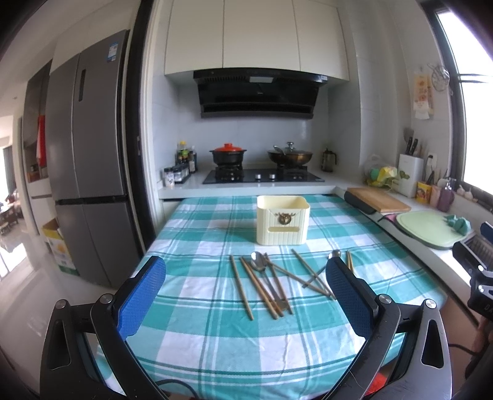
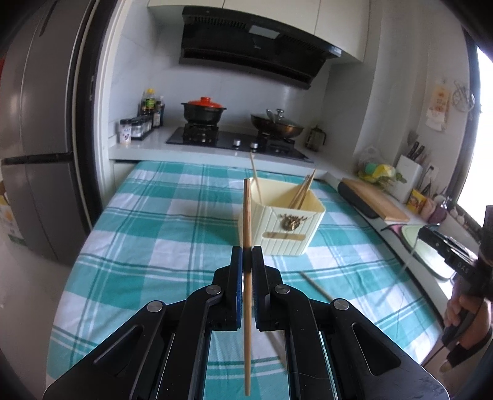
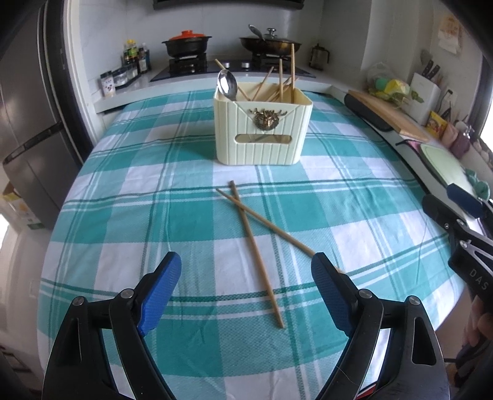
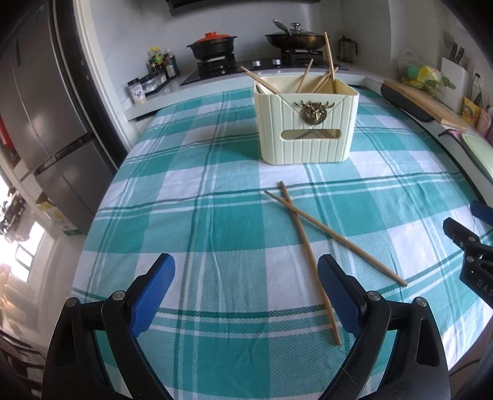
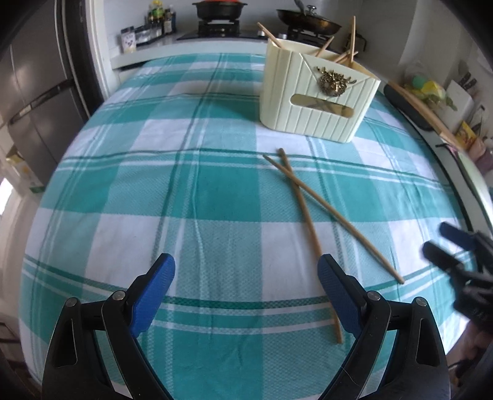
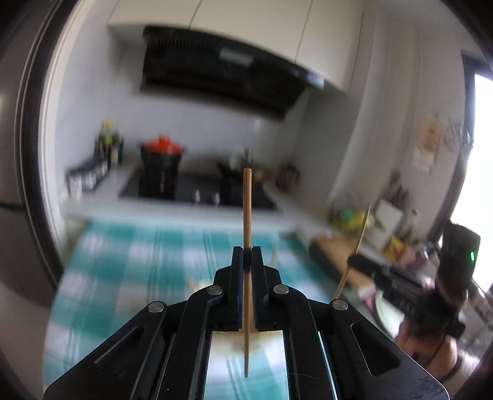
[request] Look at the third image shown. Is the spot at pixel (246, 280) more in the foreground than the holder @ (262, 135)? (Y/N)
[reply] Y
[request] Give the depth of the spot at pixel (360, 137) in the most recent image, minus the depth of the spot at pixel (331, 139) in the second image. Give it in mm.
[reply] -317 mm
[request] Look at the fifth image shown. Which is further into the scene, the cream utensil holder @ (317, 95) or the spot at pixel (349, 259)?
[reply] the cream utensil holder @ (317, 95)
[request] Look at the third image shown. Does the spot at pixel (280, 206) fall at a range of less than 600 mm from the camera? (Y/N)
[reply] Y
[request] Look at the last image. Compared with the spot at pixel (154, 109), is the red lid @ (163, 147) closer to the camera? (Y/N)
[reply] Y
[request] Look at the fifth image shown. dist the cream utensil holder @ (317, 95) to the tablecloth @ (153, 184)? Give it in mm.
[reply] 229 mm
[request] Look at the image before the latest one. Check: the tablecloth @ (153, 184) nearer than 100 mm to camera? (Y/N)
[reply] N
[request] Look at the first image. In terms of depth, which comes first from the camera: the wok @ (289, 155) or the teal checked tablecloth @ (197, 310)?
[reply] the teal checked tablecloth
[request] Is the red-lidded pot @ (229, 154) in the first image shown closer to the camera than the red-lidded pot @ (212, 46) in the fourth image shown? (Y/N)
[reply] N
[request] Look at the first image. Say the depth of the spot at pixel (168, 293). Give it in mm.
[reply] 381 mm
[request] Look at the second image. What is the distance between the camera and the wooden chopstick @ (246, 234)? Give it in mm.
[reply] 134 mm
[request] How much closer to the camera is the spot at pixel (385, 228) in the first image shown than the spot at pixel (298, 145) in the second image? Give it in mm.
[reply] 773 mm
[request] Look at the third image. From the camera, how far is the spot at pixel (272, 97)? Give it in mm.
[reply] 337 mm
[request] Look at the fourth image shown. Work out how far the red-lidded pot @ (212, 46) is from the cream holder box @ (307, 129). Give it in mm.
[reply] 754 mm
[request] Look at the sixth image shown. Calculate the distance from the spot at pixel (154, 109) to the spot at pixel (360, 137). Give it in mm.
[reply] 1159 mm
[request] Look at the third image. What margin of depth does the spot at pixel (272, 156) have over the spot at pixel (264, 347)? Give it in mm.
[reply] 171 mm
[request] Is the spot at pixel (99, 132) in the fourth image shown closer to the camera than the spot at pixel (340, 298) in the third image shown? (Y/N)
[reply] N
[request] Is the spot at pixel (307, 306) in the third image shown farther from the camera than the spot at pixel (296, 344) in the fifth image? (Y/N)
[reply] Y
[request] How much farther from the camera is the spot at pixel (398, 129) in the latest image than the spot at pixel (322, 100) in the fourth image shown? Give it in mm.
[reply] 494 mm
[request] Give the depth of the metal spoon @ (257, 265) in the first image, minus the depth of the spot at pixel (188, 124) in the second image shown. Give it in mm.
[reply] -417 mm
